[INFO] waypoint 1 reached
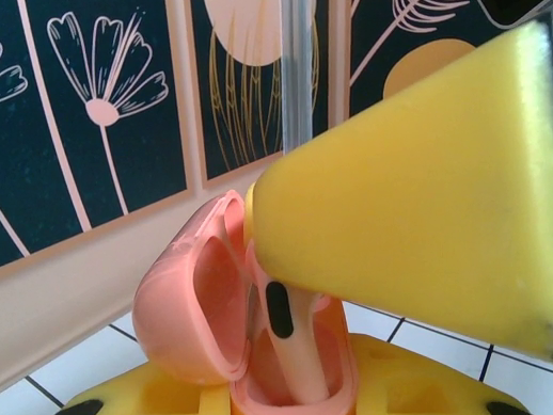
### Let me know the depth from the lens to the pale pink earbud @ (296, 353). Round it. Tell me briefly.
Maybe 6cm.

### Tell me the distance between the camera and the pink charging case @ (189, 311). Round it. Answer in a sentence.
Its depth is about 6cm.

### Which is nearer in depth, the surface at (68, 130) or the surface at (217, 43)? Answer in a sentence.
The surface at (68, 130) is in front.

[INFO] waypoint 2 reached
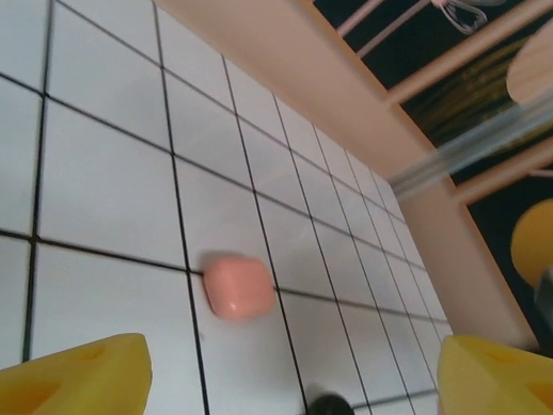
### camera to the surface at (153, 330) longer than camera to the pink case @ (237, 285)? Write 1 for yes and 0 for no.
0

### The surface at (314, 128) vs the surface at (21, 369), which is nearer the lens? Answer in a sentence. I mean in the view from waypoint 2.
The surface at (21, 369) is closer to the camera.

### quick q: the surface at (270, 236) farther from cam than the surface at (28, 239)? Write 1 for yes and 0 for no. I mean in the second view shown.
1

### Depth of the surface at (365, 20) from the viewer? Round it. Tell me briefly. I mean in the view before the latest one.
Around 68cm.

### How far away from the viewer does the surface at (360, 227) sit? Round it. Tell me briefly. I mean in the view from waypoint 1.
Approximately 5cm.

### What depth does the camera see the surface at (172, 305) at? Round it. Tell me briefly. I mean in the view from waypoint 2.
Around 26cm.

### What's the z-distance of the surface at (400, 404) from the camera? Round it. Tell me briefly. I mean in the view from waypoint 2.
Somewhere near 44cm.

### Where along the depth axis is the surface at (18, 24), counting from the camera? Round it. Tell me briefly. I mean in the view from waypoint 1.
Estimated at 41cm.

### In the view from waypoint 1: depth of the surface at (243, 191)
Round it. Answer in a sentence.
It's about 74cm away.

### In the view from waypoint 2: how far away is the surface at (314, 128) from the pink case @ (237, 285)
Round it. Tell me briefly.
approx 41cm

